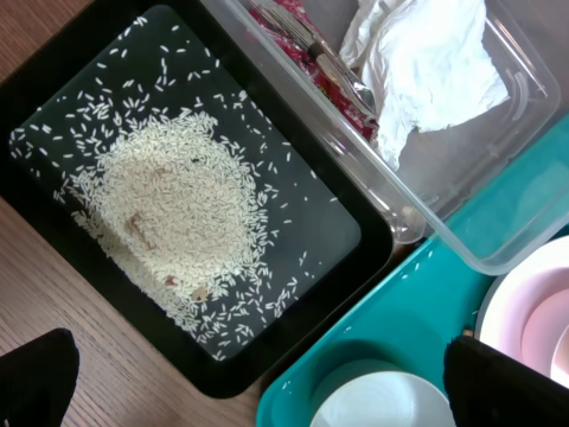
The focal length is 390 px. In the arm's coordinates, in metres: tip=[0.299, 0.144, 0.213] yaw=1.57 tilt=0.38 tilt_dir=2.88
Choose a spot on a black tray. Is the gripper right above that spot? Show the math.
Black tray: pixel (37, 84)
Spot straight below the gripper: (235, 233)
Gap right in the picture ≈ -0.144 m
Gap up in the picture ≈ 0.111 m
Picture right, in the arm's axes = (cos(yaw), sin(yaw)) = (cos(1.57), sin(1.57)) = (0.001, 1.000)
Picture up, in the arm's axes = (-sin(yaw), cos(yaw)) = (-1.000, 0.001)
Move = gap right × picture right + gap up × picture up = -0.144 × (0.001, 1.000) + 0.111 × (-1.000, 0.001) = (-0.111, -0.144) m
Goal = tip + move = (0.299, 0.144) + (-0.111, -0.144) = (0.188, 0.000) m
Distance to move = √((-0.111)² + (-0.144)²) = 0.182 m
Lined up (within 0.02 m)? 0.182 ≥ 0.02, so no
